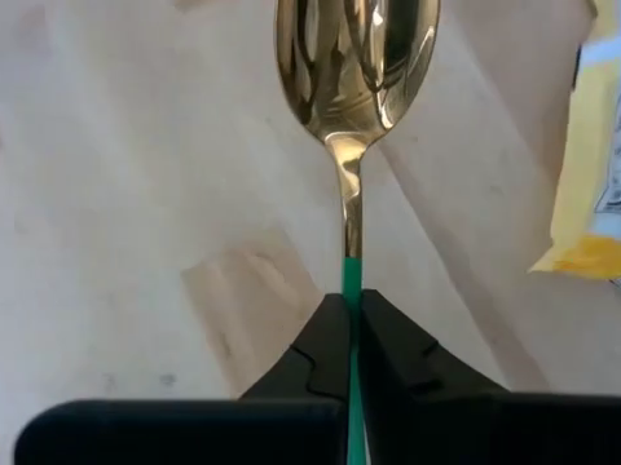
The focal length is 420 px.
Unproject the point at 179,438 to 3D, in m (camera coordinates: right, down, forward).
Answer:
(-0.011, 0.018, 0.036)

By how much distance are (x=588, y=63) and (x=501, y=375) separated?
0.10 m

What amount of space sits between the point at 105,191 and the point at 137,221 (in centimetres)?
1.7

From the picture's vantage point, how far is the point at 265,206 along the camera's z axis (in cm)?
15.0

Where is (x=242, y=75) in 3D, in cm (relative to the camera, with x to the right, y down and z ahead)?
(-2.5, -5.9, 15.6)

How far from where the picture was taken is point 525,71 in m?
0.15

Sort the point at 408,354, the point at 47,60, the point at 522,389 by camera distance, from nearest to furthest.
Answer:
1. the point at 408,354
2. the point at 522,389
3. the point at 47,60

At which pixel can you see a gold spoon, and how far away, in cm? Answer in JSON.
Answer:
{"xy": [352, 89], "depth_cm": 10.3}

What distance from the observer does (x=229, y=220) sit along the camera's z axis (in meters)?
0.15

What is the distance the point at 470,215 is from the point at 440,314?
3.6 centimetres

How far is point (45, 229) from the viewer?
15.5cm

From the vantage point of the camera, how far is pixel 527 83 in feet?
0.48

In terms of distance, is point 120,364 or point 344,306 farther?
point 120,364

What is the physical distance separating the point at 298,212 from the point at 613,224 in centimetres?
9.3

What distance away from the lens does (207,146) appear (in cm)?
15.4

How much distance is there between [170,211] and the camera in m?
0.15

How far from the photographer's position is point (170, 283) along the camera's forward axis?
14.9cm

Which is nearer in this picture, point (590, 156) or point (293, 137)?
point (590, 156)
